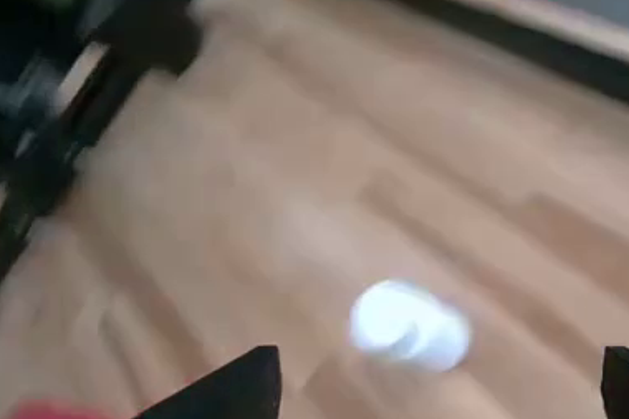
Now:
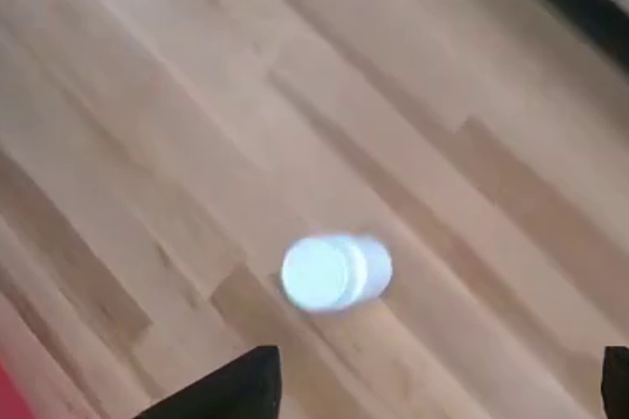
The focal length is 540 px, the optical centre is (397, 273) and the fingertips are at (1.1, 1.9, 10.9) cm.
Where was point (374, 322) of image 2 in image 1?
[454, 393]
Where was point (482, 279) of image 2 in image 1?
[563, 336]
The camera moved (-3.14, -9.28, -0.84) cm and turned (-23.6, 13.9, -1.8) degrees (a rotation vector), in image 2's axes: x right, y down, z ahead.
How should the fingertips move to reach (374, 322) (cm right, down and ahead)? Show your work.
Same point in image 1: (454, 393)
Lens distortion: small
Corrected for the turn = (454, 393) rotated by (23.6, -13.9, 1.8) degrees = (320, 166)
Disparity in y = 166 - 322 = -156 px
Pixels from centre = 166 - 273 = -107 px
Depth = (focal length × move down - pixels from centre × move ahead) / disparity = (540 × (-9.28) - (-107) × (-0.84)) / (-156) = (-5011.2 - 89.88) / (-156) = -5101.08 / (-156) = 32.7 cm
Right of the camera = (x - centre x) × depth / focal length = (374 - 397) × 32.7 / 540 = -1.4 cm
Down from the camera = (y - centre y) × depth / focal length = (322 - 273) × 32.7 / 540 = 3.0 cm
From the fingertips = (right, down, depth) - fingertips = (-1.4, 3.0, 32.7) - (1.1, 1.9, 10.9) = (-2.5, 1.1, 21.8) cm
Between the fingers? no
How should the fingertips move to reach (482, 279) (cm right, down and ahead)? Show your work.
Same point in image 1: (563, 336)
Lens distortion: small
Corrected for the turn = (563, 336) rotated by (23.6, -13.9, 1.8) degrees = (430, 113)
Disparity in y = 113 - 279 = -166 px
Pixels from centre = 113 - 273 = -160 px
Depth = (focal length × move down - pixels from centre × move ahead) / disparity = (540 × (-9.28) - (-160) × (-0.84)) / (-166) = (-5011.2 - 134.4) / (-166) = -5145.6 / (-166) = 31.0 cm
Right of the camera = (x - centre x) × depth / focal length = (482 - 397) × 31.0 / 540 = 4.9 cm
Down from the camera = (y - centre y) × depth / focal length = (279 - 273) × 31.0 / 540 = 0.3 cm
From the fingertips = (right, down, depth) - fingertips = (4.9, 0.3, 31.0) - (1.1, 1.9, 10.9) = (3.8, -1.6, 20.1) cm
Between the fingers? no
